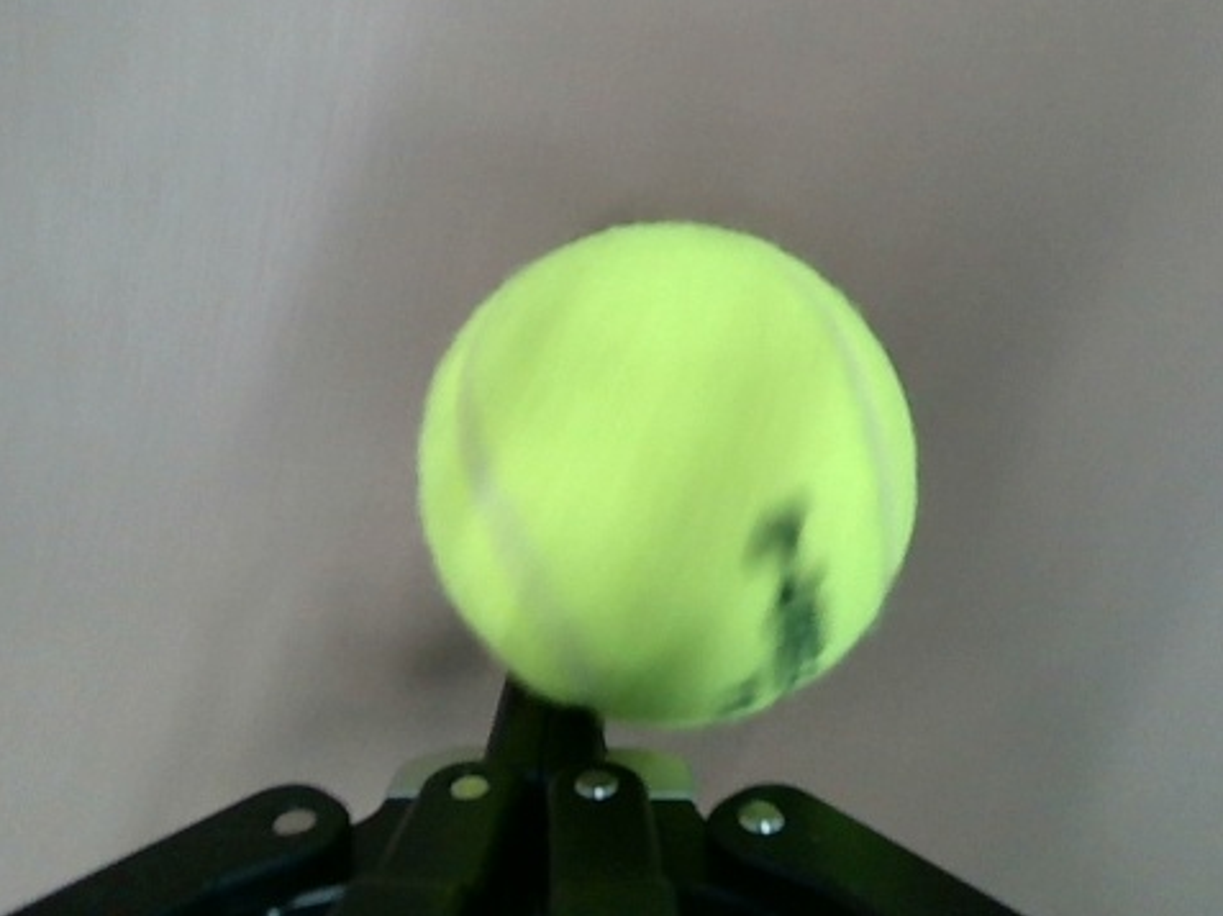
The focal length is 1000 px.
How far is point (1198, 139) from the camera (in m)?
0.183
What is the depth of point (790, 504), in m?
0.134
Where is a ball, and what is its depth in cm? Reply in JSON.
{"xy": [670, 468], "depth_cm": 13.3}
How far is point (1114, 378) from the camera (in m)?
0.191
